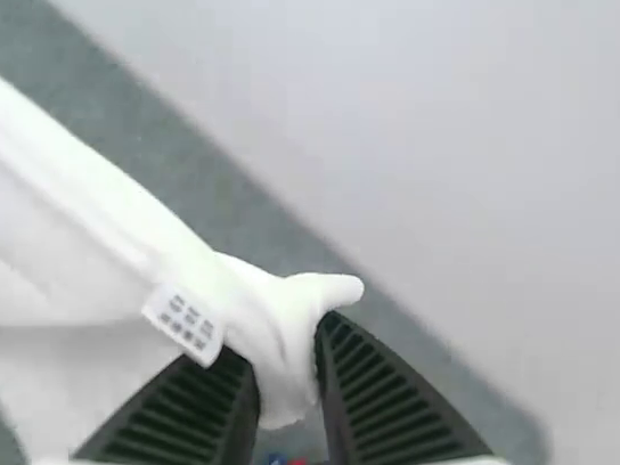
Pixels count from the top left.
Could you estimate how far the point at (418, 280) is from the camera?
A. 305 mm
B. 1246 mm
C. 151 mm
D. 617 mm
D

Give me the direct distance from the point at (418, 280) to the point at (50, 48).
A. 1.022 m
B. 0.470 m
B

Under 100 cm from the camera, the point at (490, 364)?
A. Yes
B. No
A

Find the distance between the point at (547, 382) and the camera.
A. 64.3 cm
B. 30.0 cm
A

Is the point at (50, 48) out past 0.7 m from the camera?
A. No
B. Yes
A

